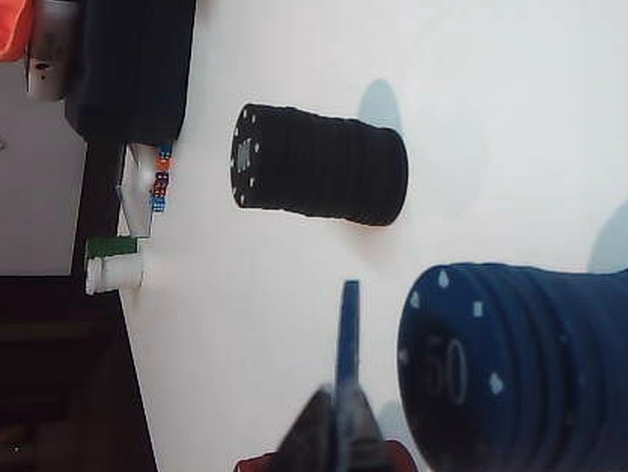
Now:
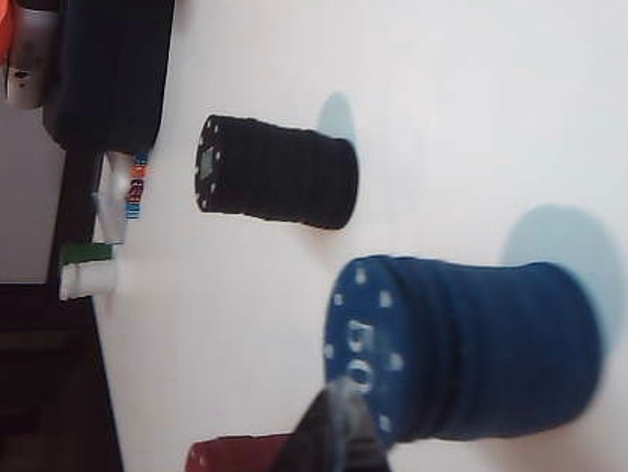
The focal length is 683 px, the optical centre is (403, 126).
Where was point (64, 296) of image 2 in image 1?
[89, 290]
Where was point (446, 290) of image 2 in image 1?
[551, 305]
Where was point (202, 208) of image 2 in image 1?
[240, 204]
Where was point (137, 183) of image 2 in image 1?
[162, 175]
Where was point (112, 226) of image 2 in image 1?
[136, 220]
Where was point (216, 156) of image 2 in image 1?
[254, 147]
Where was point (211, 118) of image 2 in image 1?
[247, 107]
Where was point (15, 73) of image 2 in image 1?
[36, 64]
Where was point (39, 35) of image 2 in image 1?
[60, 25]
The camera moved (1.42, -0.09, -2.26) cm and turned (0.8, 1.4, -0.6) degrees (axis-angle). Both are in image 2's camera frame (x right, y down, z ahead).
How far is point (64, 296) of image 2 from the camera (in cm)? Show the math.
In image 1: (89, 290)
Lens distortion: small
With the camera's turn undone = (89, 290) rotated by (-0.8, -1.4, 0.6) degrees = (66, 299)
Shift in y = 299 - 296 = 3 px, too small to triangulate
Depth ~ 75.0 cm
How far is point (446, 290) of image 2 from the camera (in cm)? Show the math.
In image 1: (551, 305)
Lens distortion: small
With the camera's turn undone = (551, 305) rotated by (-0.8, -1.4, 0.6) degrees = (532, 316)
Shift in x = 532 - 446 = 86 px
Pixels from centre = 532 - 403 = 129 px
Depth = (focal length * move right - pixels from centre * move ahead) / shift = (683 * 1.42 - 129 * (-2.26)) / 86 = (969.86 - (-291.54)) / 86 = 1261.4 / 86 = 14.7 cm
